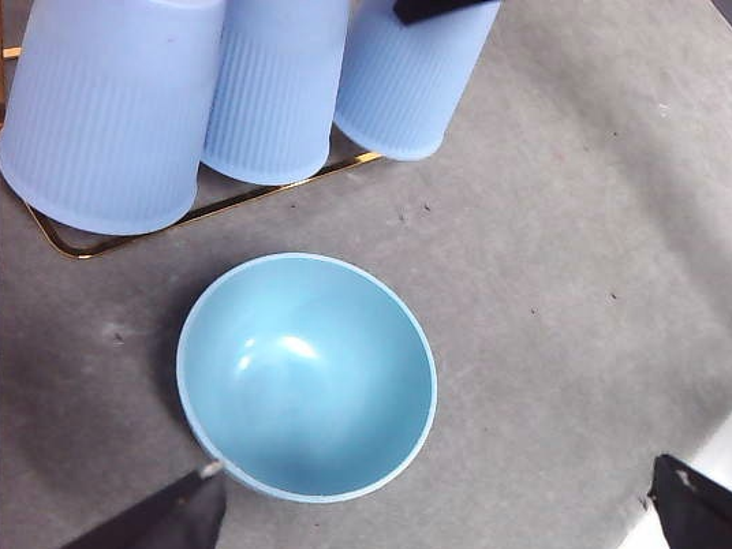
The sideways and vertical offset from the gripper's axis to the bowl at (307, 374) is 7.1cm to the left and 6.8cm down.
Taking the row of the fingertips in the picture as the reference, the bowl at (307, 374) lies above it.
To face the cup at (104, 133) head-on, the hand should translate 13.1cm to the left and 5.7cm up.
